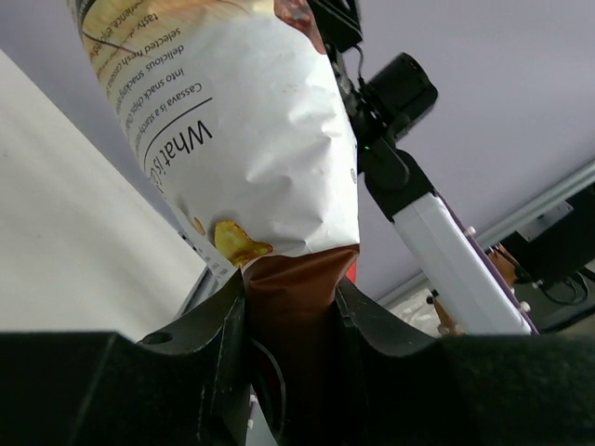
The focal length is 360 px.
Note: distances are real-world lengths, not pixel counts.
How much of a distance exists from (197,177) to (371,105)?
31.8 cm

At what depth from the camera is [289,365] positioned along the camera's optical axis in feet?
0.328

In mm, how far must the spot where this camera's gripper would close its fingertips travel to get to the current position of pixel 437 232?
266

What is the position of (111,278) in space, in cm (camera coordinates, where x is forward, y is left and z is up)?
(46.2, 24.1, -6.7)

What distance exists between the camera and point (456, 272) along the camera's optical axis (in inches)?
14.65

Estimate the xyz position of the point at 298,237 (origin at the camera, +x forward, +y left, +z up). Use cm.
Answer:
(10.7, 0.0, -0.3)

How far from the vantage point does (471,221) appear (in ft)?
2.445

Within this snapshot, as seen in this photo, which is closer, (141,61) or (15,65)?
(141,61)

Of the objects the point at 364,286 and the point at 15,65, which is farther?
the point at 364,286

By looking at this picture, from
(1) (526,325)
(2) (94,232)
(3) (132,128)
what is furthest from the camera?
(2) (94,232)

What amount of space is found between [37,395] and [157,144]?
4.21 inches

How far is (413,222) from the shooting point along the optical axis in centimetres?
37.7

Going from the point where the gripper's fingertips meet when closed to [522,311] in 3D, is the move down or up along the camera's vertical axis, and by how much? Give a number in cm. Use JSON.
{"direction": "down", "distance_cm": 6.9}

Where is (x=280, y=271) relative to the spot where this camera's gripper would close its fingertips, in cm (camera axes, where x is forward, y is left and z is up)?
(-4.3, 0.4, 0.6)

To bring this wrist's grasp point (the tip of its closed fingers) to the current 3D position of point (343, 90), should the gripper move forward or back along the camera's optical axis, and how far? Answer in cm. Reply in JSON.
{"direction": "forward", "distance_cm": 21.3}

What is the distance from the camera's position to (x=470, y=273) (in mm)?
369

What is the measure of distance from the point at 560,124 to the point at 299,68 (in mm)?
762

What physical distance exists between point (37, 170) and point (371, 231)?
1.872ft

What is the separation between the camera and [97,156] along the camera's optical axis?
23.96 inches

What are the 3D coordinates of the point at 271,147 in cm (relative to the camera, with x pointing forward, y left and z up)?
(11.4, 0.9, 2.5)

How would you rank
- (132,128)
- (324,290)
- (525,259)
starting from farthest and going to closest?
(525,259), (132,128), (324,290)

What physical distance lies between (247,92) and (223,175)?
0.028 metres

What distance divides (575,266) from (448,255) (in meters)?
0.624

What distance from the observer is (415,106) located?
1.264 feet

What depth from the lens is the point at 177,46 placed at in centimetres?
12.1

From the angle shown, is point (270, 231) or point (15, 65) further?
point (15, 65)

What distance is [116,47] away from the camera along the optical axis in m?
0.126
